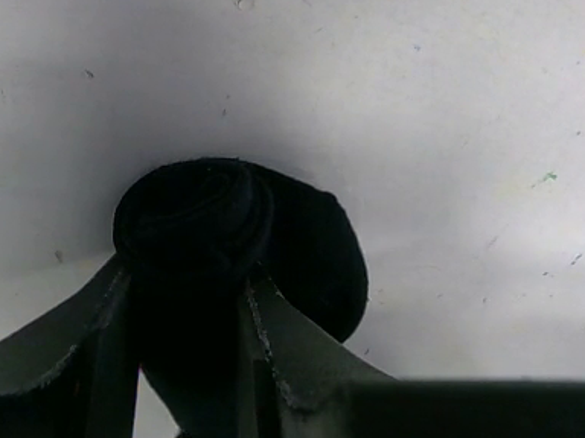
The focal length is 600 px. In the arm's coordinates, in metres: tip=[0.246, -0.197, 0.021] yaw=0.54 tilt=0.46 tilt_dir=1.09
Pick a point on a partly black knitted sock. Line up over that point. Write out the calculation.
Partly black knitted sock: pixel (197, 221)
Going straight down, the gripper lands at: (190, 261)
Error right in the picture ≈ 0.000 m
Error up in the picture ≈ 0.016 m
Picture right, in the arm's axes = (cos(yaw), sin(yaw)) = (cos(0.54), sin(0.54)) = (0.858, 0.514)
Picture up, in the arm's axes = (-sin(yaw), cos(yaw)) = (-0.514, 0.858)
Move = error right · picture right + error up · picture up = 0.000 · (0.858, 0.514) + 0.016 · (-0.514, 0.858) = (-0.008, 0.014) m
Target = tip + move = (0.246, -0.197) + (-0.008, 0.014) = (0.238, -0.183) m
Length of the move = √((-0.008)² + 0.014²) = 0.016 m
Lined up before the move (within 0.02 m)? 0.016 < 0.02, so yes
